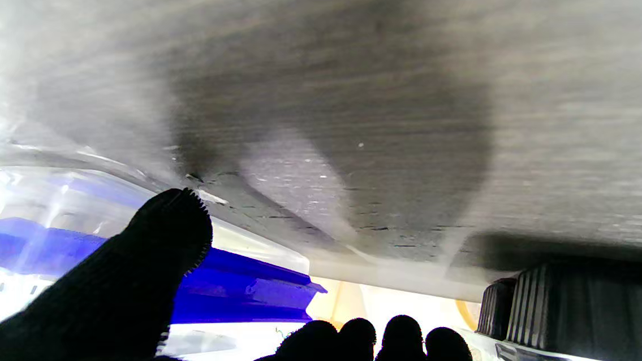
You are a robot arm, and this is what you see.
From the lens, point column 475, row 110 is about 4.1 cm away.
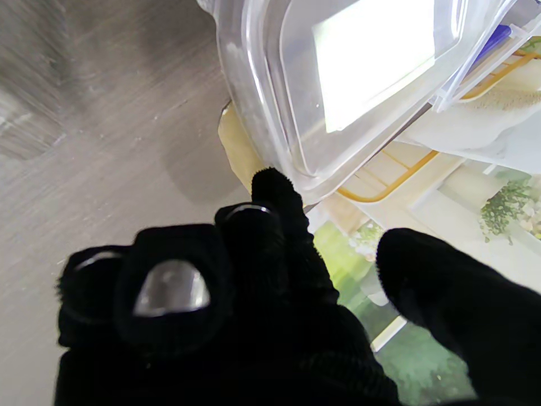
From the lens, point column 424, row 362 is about 43.4 cm away.
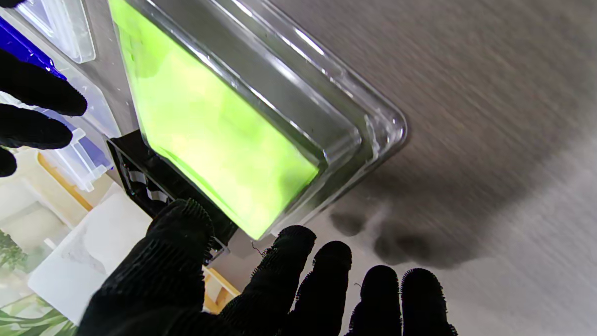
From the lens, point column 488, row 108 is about 8.4 cm away.
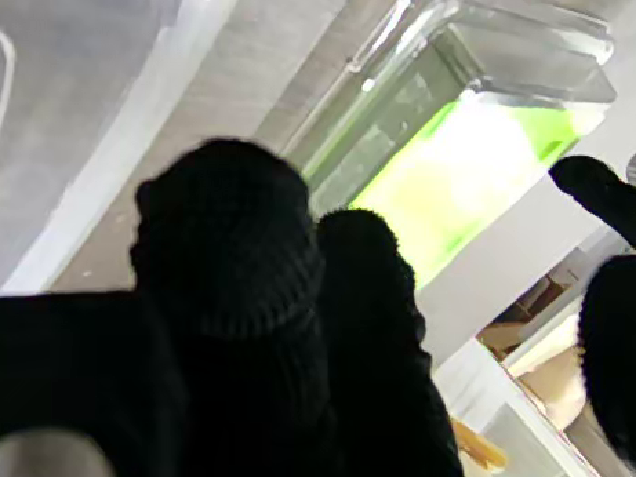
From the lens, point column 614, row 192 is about 30.1 cm away.
